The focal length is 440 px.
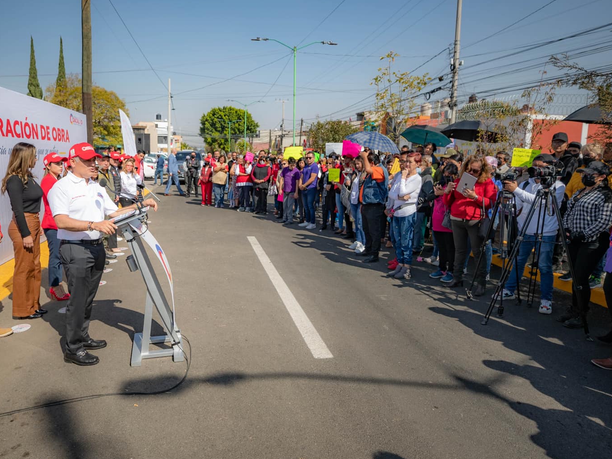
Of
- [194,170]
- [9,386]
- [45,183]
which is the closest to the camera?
[9,386]

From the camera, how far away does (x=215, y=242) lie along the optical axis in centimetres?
1000

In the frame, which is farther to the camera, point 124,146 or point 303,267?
point 124,146

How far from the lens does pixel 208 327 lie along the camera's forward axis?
5.01m

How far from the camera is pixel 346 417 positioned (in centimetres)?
344

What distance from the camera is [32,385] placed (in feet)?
11.8

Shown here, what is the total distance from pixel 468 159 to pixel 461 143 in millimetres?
19598

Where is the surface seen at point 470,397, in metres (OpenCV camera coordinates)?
(1.34, 1.39, 3.88)

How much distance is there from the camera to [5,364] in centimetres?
395

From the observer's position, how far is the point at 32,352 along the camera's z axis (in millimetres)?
4217

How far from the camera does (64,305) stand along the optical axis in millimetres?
5638

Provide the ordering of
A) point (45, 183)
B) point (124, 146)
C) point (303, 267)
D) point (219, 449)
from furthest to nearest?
point (124, 146) → point (303, 267) → point (45, 183) → point (219, 449)

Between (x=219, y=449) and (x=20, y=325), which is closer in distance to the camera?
(x=219, y=449)

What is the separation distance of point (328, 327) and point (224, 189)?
41.7ft

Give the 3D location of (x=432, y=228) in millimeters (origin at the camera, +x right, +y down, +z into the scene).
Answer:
(2172, -23, 8045)

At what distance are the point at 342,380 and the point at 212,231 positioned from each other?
8.02 metres

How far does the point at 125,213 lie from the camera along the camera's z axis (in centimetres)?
370

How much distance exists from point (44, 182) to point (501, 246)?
675 centimetres

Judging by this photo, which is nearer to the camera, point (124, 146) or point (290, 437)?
point (290, 437)

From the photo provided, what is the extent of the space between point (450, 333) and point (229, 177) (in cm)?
1326

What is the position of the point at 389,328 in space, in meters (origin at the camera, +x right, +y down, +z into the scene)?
(0.94, 1.15, 5.31)

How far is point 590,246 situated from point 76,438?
572 centimetres

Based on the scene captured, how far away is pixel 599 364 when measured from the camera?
4617 millimetres
